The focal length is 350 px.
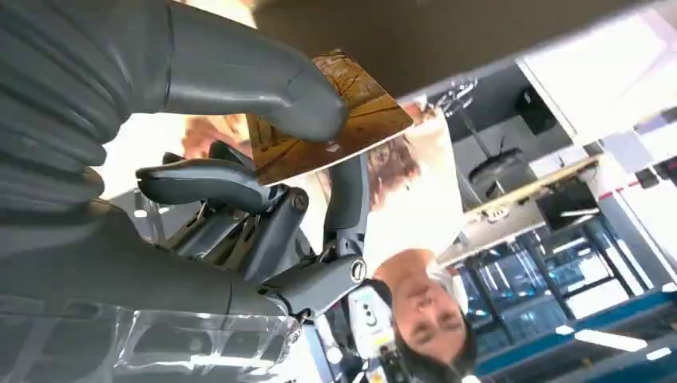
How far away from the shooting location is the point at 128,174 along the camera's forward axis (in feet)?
1.910

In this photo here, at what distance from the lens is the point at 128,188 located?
0.618 m
